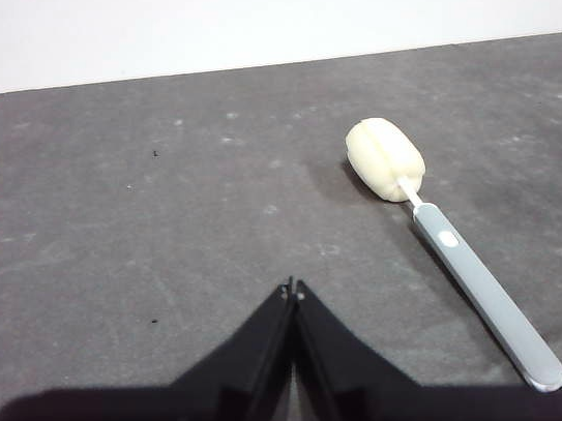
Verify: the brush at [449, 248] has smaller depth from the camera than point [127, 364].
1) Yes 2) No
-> 2
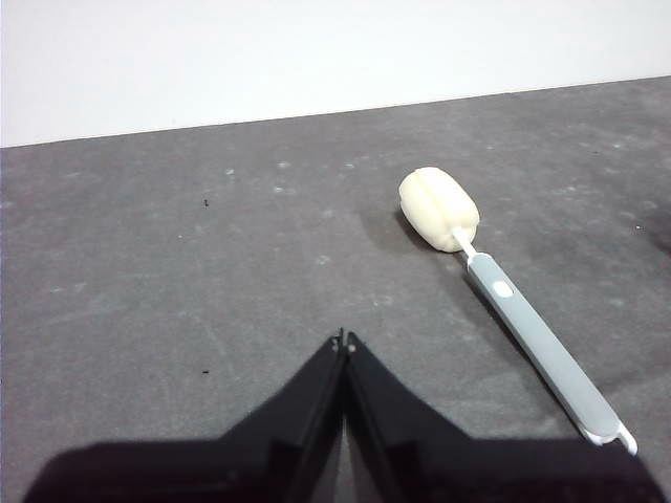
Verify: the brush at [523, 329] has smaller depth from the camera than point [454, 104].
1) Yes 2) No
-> 1
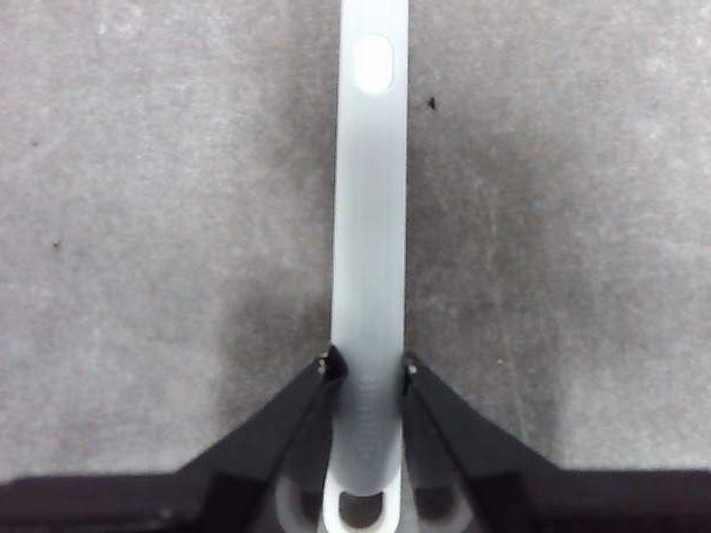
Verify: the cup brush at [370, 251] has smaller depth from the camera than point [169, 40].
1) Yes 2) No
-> 1
